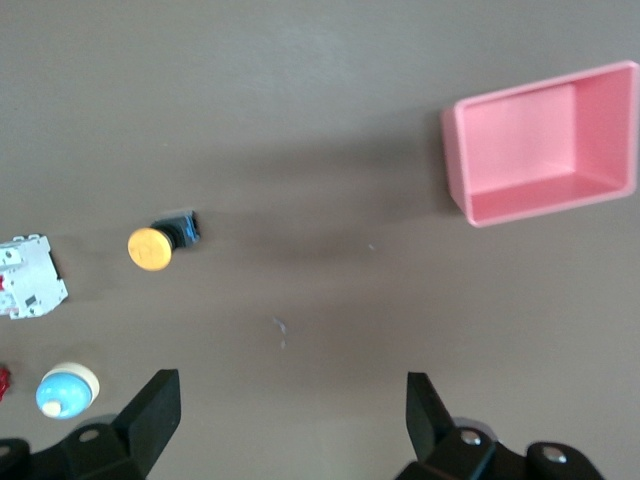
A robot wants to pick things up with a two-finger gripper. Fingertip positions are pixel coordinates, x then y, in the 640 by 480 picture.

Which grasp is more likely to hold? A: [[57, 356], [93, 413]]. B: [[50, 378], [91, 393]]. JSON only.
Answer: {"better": "A", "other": "too_narrow"}

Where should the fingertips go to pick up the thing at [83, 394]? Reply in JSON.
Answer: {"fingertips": [[40, 367], [99, 405]]}

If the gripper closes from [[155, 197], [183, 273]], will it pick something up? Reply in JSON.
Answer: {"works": true}

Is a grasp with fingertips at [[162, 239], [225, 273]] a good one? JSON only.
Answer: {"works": false, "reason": "finger_hits_object"}

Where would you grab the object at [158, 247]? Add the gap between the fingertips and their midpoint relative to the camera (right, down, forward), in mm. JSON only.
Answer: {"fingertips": [[139, 214], [184, 261]], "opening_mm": 60, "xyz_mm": [-152, -3, 368]}

